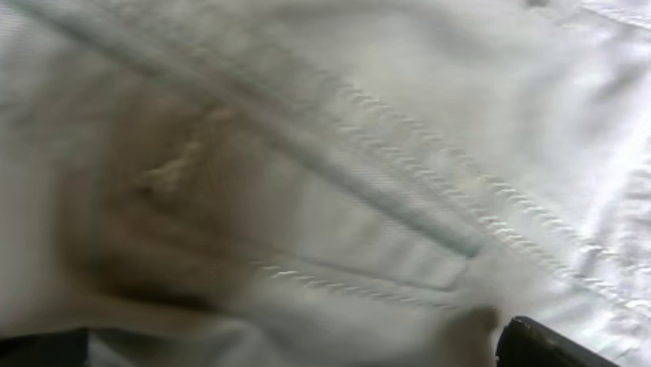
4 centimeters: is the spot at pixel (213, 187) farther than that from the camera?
Yes.
